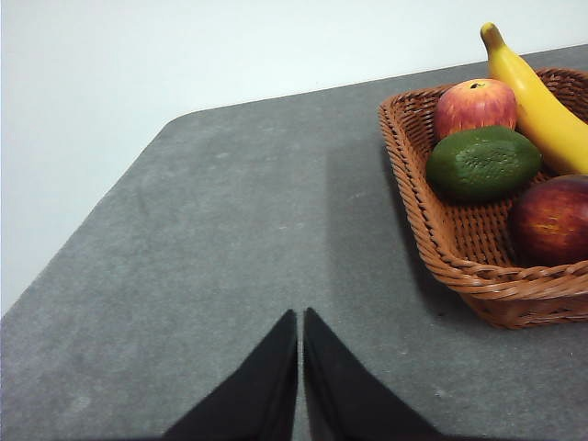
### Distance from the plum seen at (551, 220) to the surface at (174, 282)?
My estimate is 27 cm.

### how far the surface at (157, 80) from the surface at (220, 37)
About 13 cm apart.

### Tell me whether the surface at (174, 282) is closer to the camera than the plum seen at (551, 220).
no

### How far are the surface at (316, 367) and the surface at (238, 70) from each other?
roughly 67 cm

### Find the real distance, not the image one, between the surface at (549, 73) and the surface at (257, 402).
It comes to 44 cm.

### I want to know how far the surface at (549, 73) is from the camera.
Roughly 40 cm.

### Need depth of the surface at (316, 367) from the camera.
Looks like 9 cm.

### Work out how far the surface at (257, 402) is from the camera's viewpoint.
I'd estimate 8 cm.

